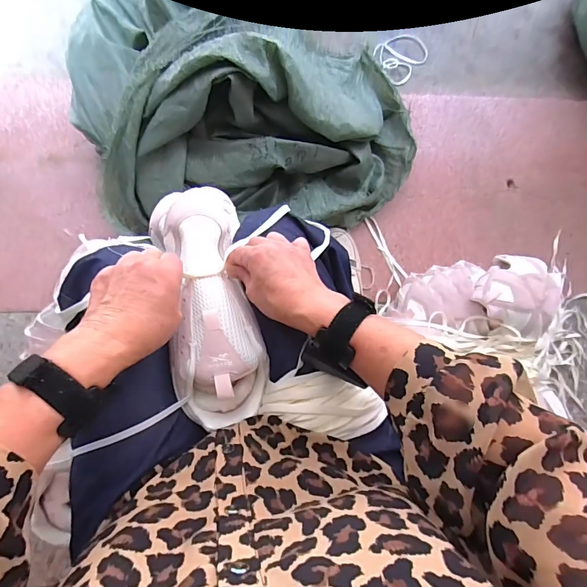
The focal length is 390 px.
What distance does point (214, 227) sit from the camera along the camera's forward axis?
417mm

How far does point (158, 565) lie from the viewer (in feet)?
0.787

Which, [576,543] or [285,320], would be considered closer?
[576,543]

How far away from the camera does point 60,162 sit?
84.0cm

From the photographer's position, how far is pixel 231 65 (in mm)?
576

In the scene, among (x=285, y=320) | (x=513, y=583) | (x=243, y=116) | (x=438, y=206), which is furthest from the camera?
(x=438, y=206)

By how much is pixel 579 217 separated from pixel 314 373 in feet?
3.101

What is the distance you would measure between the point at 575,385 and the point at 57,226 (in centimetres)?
124.2

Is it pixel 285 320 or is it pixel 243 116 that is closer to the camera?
pixel 285 320

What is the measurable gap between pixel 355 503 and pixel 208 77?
58.6 centimetres

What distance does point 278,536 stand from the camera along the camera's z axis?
0.820 feet

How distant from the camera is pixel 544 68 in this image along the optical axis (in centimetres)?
103.3

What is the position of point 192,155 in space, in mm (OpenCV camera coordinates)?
(-182, -250, 709)

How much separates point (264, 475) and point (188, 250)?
0.231 meters

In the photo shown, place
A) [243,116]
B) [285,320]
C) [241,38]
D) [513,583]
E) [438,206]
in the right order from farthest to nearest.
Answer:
[438,206] > [243,116] > [241,38] > [285,320] > [513,583]

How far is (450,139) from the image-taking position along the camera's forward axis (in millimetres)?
953

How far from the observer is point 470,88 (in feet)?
3.247

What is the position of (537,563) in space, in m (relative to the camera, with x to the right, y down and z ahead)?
(0.124, 0.138, 0.200)

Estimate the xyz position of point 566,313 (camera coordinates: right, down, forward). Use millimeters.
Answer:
(666, 48, 957)

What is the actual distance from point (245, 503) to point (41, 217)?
2.598 ft

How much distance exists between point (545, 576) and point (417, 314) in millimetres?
594

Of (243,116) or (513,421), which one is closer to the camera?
(513,421)

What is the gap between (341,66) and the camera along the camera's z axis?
85.2 cm
